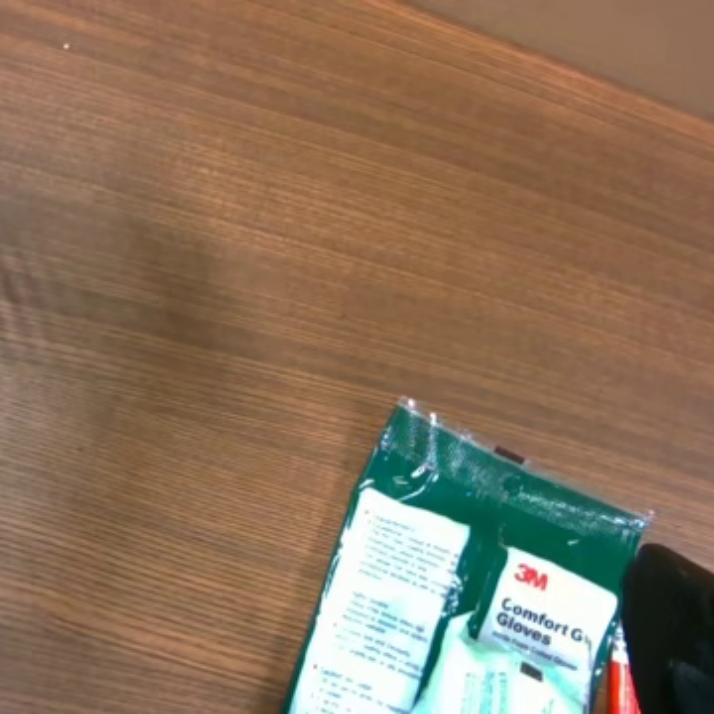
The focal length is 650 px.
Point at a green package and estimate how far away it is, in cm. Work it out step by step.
Position in the image: (469, 528)
Endpoints: (333, 551), (608, 640)
Size in pixels = √((608 - 333)² + (640 - 551)²) = 289 px
Actual size ≈ 13.3 cm
Distance = focal length × actual size / size in pixels = 650 × 13.3 / 289 = 29.9 cm
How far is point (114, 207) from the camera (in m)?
0.326
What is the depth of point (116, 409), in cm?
29.7
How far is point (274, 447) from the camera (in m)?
0.305
